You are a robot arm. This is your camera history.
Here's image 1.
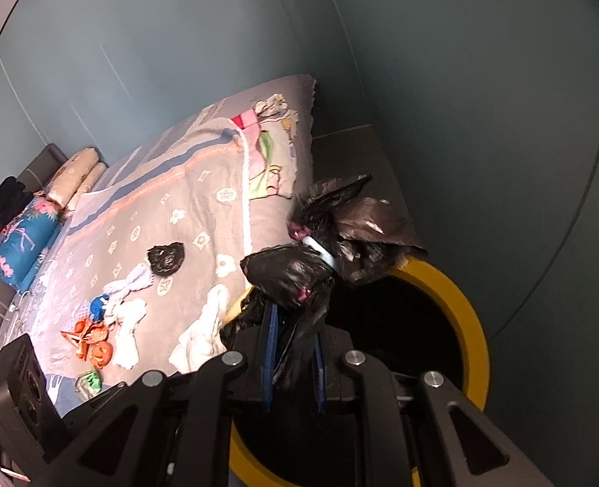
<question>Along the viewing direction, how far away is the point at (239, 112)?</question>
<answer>108.3cm or so.</answer>
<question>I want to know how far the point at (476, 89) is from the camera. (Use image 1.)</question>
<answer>About 22.7cm.</answer>
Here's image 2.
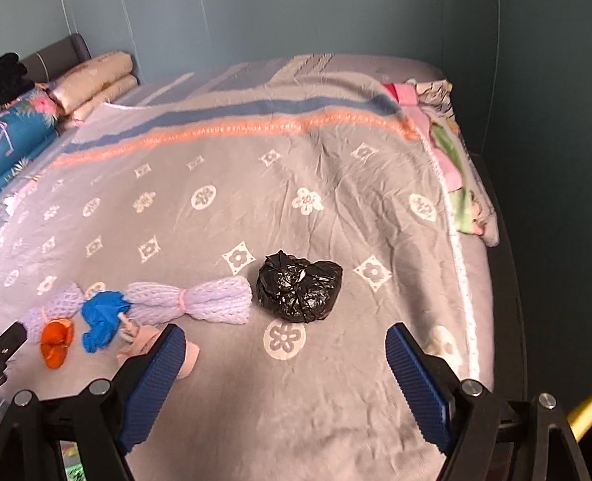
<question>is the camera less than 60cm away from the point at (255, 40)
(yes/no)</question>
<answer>no</answer>
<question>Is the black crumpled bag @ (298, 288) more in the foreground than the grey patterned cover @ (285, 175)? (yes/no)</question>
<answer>yes</answer>
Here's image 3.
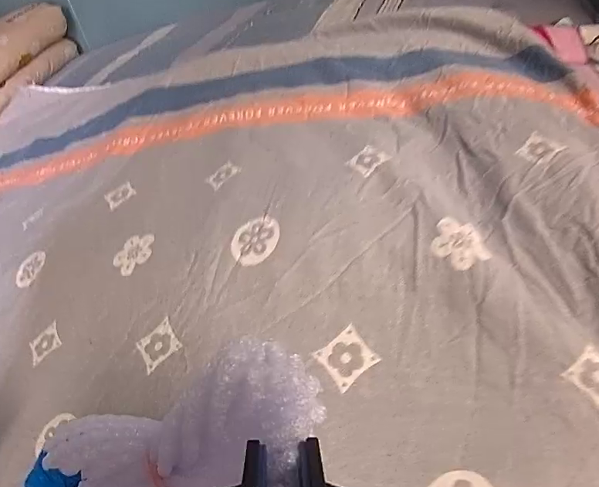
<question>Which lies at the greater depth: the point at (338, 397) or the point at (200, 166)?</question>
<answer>The point at (200, 166) lies farther out.</answer>
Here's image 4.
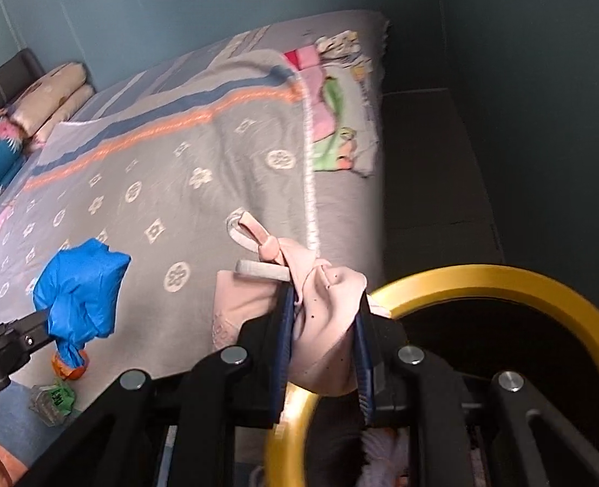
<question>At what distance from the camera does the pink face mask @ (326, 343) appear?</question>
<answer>Maybe 11.1cm.</answer>
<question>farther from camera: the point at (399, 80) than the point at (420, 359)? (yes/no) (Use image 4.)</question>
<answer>yes</answer>
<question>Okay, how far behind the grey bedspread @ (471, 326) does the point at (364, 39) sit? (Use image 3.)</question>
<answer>by 33.6cm</answer>
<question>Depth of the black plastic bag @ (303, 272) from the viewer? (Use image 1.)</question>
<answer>About 11.3cm.</answer>
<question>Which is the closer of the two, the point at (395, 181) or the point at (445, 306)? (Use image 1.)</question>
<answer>The point at (445, 306) is in front.</answer>
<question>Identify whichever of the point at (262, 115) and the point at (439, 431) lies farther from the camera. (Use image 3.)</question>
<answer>The farther one is the point at (262, 115).</answer>
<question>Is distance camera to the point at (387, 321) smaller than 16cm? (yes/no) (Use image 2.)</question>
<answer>no</answer>
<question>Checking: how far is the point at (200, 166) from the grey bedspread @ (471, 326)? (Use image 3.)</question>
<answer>Straight line: 34.7cm.</answer>
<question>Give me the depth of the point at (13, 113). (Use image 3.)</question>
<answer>I'd estimate 86.2cm.</answer>
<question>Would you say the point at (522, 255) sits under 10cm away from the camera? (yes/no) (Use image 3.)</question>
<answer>no</answer>
